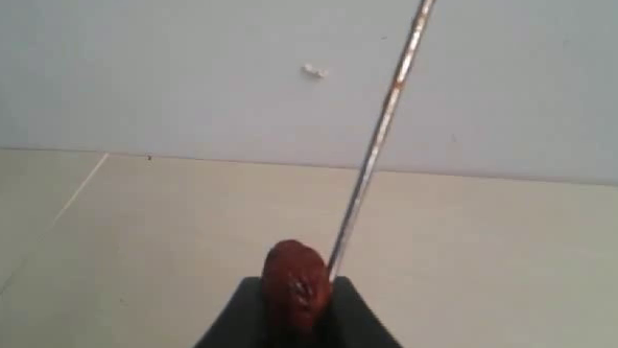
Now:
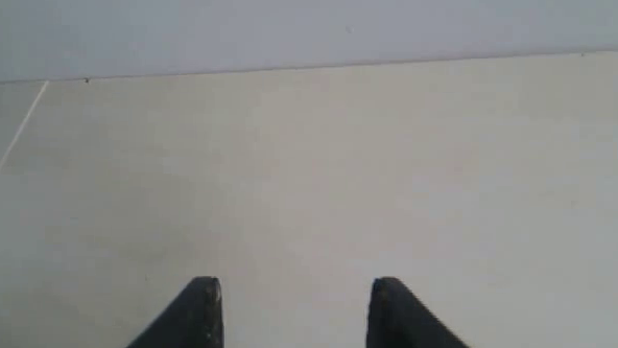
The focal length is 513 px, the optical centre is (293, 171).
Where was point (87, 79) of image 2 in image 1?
[149, 157]
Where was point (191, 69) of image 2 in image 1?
[264, 159]
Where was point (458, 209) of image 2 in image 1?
out of view
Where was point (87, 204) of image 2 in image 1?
[136, 287]
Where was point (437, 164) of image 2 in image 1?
[559, 300]
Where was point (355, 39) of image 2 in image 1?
[459, 150]
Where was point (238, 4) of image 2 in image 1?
[337, 102]
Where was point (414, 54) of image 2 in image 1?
[524, 173]
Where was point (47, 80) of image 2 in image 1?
[107, 152]
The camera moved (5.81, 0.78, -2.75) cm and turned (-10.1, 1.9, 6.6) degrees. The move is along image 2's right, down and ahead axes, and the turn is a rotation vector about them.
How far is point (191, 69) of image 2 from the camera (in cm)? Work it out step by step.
Same point in image 1: (264, 159)
Lens distortion: small
With the camera's turn undone = (264, 159) rotated by (10.1, -1.9, -6.6) degrees = (240, 72)
Parallax in x = 240 - 191 = 49 px
Pixels from centre = 240 - 293 = -53 px
Depth = (focal length × move right - pixels from centre × move ahead) / parallax = (513 × 5.81 - (-53) × (-2.75)) / 49 = (2980.53 - 145.75) / 49 = 2834.78 / 49 = 57.9 cm
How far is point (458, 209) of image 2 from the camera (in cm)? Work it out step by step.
Same point in image 1: out of view, so can't triangulate
Depth by eye ≈ 34.2 cm
